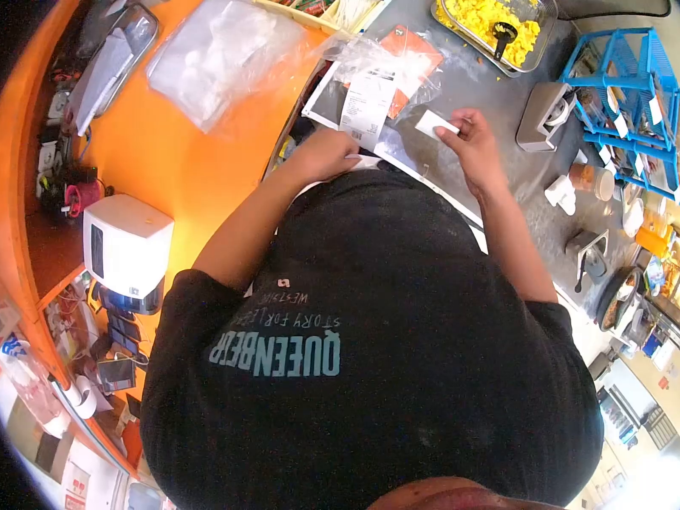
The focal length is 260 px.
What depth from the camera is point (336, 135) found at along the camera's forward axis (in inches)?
15.28

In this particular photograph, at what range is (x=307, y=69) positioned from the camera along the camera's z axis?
1.404 feet

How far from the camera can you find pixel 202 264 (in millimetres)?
326

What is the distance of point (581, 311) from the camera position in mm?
2175

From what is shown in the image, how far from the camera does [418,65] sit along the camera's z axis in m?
0.354

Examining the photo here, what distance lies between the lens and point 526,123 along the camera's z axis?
459 mm

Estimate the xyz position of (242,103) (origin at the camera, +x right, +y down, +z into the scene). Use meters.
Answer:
(-0.208, -0.307, 0.444)

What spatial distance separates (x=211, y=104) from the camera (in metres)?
0.433

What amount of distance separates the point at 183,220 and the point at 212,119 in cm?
24.7

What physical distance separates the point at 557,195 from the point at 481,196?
0.446 m

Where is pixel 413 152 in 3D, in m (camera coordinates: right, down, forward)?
(0.151, -0.218, 0.506)

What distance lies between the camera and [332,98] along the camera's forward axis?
45.0cm

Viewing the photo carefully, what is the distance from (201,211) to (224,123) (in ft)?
0.680

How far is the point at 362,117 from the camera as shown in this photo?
0.424 m

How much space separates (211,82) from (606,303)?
5.284ft

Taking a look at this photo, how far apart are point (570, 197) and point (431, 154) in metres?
0.469

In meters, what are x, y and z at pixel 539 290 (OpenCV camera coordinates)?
(0.285, 0.052, 0.295)
